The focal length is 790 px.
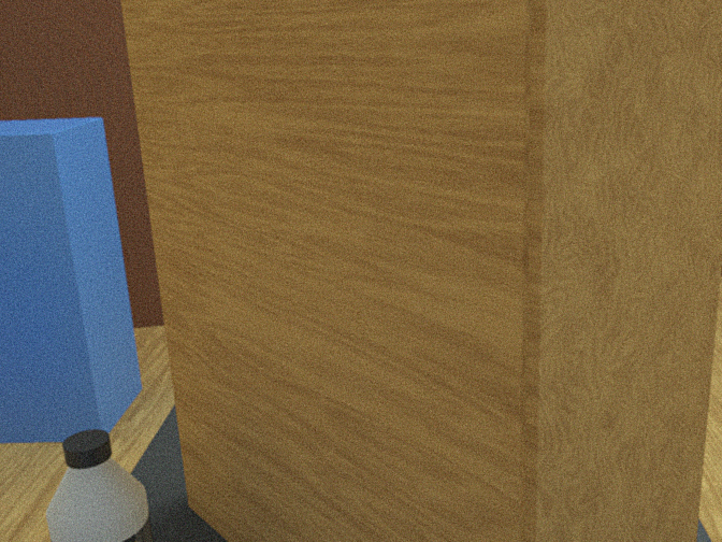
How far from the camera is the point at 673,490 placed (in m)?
0.472

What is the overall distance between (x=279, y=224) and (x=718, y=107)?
0.863 feet

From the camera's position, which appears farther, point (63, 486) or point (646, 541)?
point (63, 486)

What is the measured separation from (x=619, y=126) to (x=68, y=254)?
2.223 meters

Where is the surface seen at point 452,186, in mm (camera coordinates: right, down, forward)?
(43, -40, 370)

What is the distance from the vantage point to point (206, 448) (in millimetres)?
671

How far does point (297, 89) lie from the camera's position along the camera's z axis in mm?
451

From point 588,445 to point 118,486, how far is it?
31.8 cm

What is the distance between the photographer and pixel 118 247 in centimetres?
270.8

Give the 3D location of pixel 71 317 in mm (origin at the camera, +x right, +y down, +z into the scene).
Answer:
(-875, 141, 2414)

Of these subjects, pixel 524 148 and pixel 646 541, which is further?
pixel 646 541

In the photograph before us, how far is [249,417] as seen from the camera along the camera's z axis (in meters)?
0.594

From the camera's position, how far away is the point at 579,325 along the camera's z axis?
37.1 centimetres

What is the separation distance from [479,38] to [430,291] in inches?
5.06

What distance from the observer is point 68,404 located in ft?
8.219

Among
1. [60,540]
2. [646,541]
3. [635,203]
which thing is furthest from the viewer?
[60,540]

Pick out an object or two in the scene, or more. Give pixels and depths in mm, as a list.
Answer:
- bottle [97, 496]: 528 mm

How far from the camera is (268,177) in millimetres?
497
